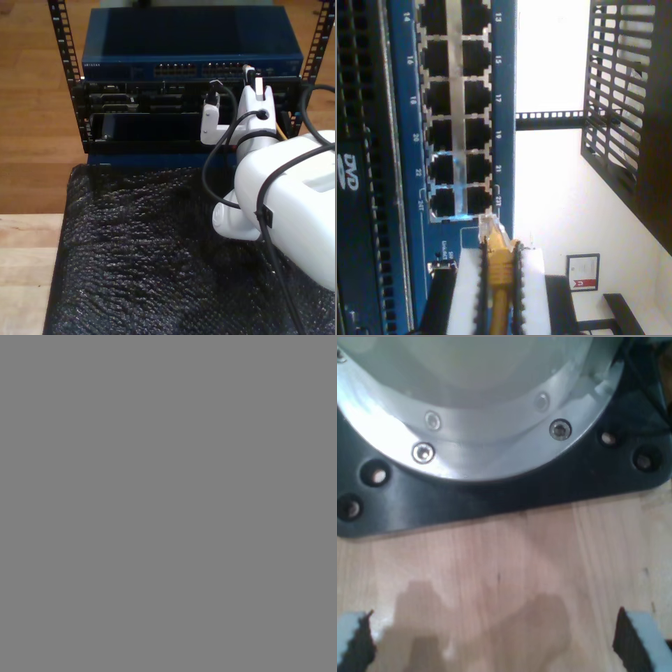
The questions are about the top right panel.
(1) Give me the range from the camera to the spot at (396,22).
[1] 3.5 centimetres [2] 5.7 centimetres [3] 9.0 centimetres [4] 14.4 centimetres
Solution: [4]
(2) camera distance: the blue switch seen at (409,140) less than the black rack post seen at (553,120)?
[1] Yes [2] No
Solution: [1]
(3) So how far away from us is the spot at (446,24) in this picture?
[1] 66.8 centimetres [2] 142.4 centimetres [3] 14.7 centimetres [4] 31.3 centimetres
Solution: [3]
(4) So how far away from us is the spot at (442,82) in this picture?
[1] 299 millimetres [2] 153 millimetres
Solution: [2]
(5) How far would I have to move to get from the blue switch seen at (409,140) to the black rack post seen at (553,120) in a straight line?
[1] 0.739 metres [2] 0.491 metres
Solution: [1]
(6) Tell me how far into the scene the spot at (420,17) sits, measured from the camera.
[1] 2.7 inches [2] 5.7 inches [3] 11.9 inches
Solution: [2]
